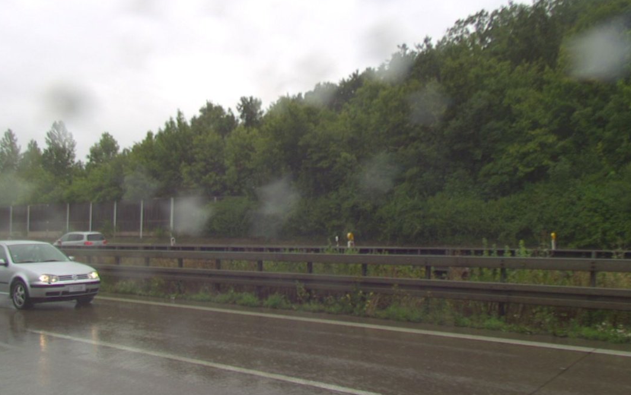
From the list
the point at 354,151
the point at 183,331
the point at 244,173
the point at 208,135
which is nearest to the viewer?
the point at 183,331

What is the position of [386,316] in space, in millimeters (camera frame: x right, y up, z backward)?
(1319, -2193, -11376)

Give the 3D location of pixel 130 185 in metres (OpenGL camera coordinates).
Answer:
(-17.07, 1.10, -53.07)

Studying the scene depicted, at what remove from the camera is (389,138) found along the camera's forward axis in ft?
141

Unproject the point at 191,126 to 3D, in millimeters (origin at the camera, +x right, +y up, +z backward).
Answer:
(-13473, 7467, -63132)

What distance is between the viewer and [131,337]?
15183 mm

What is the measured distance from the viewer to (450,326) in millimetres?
10133

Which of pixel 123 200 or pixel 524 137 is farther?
pixel 123 200

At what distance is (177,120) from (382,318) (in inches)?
1778

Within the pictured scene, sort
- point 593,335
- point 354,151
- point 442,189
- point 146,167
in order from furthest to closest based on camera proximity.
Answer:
1. point 146,167
2. point 354,151
3. point 442,189
4. point 593,335

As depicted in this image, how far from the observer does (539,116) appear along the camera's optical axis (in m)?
36.4

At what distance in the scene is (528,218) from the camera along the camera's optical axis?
3421cm

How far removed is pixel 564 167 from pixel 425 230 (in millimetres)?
8206

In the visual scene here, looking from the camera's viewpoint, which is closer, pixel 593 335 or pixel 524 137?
pixel 593 335

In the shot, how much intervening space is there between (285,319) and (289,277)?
4.20 ft

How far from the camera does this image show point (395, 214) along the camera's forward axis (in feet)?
125

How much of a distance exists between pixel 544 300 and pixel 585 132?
2860cm

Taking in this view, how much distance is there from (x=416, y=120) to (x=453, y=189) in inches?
248

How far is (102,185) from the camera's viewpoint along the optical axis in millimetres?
57223

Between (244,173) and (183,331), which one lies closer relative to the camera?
(183,331)

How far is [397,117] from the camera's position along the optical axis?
42.7 meters

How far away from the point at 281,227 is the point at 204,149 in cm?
1190

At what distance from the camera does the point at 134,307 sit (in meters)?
14.6
